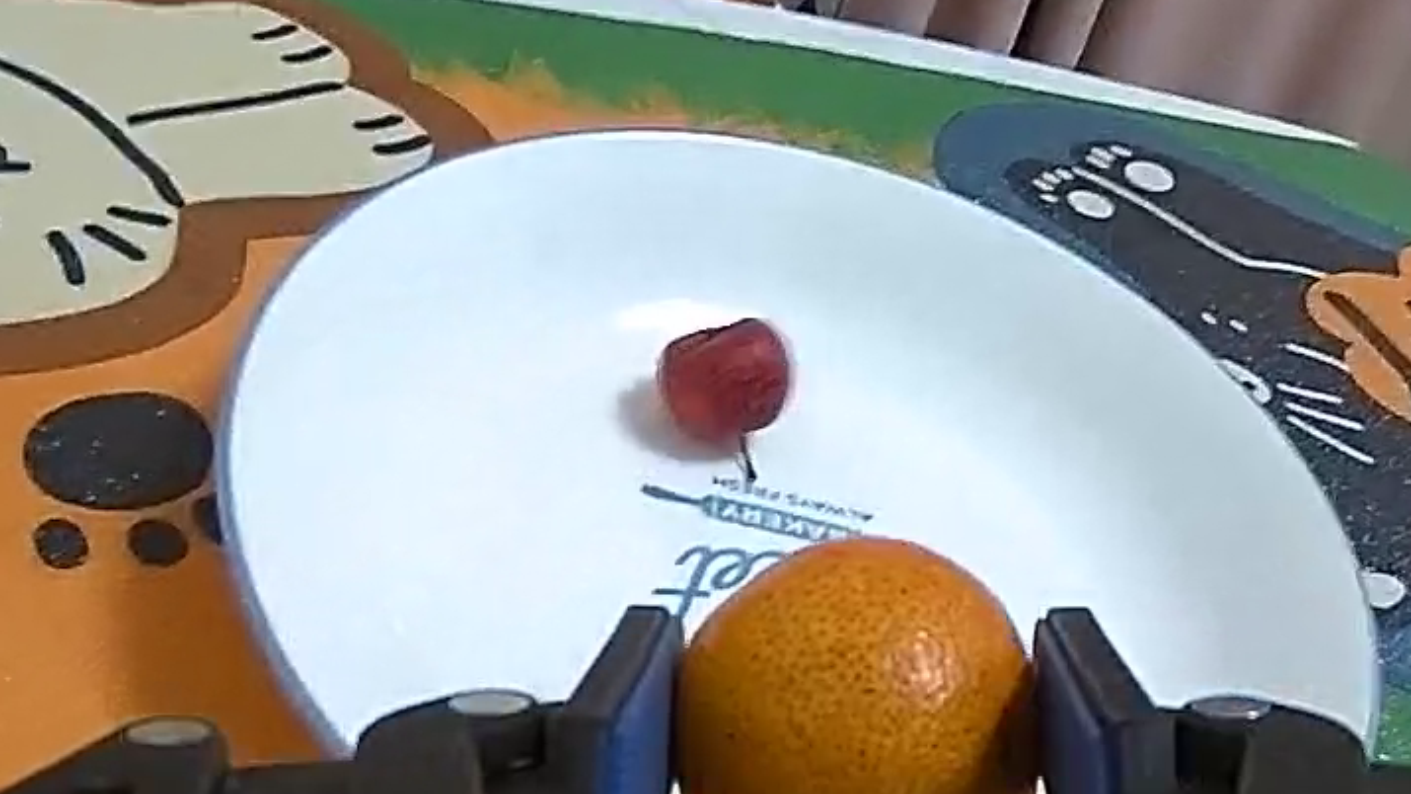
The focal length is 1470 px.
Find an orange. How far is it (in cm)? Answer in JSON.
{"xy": [853, 708], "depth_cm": 12.2}
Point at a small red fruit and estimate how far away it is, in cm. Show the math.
Location: (721, 378)
Endpoints: (661, 402), (789, 368)
Size in pixels = sqrt((789 - 661)**2 + (402 - 368)**2) = 132 px
True size ~ 2.6 cm
Distance = focal length * true size / size in pixels = 1470 * 2.6 / 132 = 29.0 cm
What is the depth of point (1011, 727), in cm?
12.7
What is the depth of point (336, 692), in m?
0.18
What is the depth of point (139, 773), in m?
0.09
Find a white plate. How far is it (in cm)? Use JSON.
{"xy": [458, 476], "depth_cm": 25.4}
